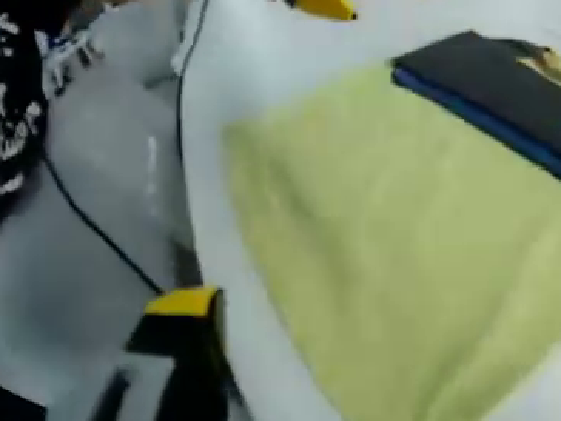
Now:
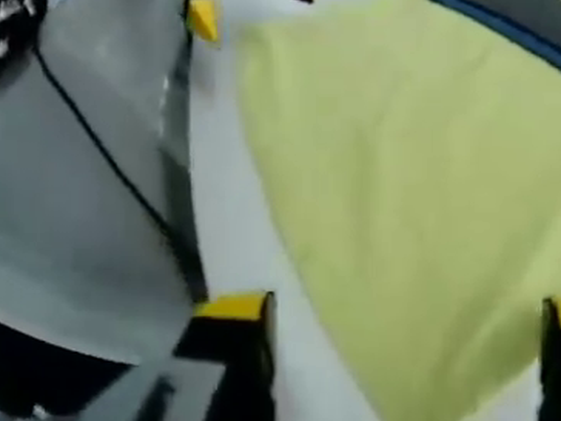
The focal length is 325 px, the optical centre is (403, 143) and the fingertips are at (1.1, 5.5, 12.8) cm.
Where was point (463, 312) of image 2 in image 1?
[434, 372]
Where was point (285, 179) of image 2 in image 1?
[281, 276]
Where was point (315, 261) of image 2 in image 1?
[313, 345]
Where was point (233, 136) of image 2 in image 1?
[231, 232]
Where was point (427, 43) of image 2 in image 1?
[393, 131]
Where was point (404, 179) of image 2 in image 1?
[379, 272]
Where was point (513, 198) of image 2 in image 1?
[471, 282]
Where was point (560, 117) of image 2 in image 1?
[511, 205]
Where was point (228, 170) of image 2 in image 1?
[232, 267]
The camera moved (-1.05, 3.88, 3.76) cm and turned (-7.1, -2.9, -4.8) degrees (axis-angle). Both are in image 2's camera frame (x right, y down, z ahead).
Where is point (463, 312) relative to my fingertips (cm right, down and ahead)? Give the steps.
In image 1: (434, 372)
Lens distortion: too large to triangulate
Depth ≈ 12.1 cm
Right of the camera ≈ 2.5 cm
Down from the camera ≈ 7.0 cm
From the fingertips = (right, down, depth) - fingertips = (2.5, 7.0, 12.1) - (1.1, 5.5, 12.8) = (1.4, 1.5, -0.7) cm
Between the fingers? maybe
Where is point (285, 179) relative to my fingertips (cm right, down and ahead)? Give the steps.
In image 1: (281, 276)
Lens distortion: too large to triangulate
Depth ≈ 18.1 cm
Right of the camera ≈ -6.9 cm
Down from the camera ≈ 2.1 cm
From the fingertips = (right, down, depth) - fingertips = (-6.9, 2.1, 18.1) - (1.1, 5.5, 12.8) = (-8.0, -3.4, 5.3) cm
Between the fingers? no
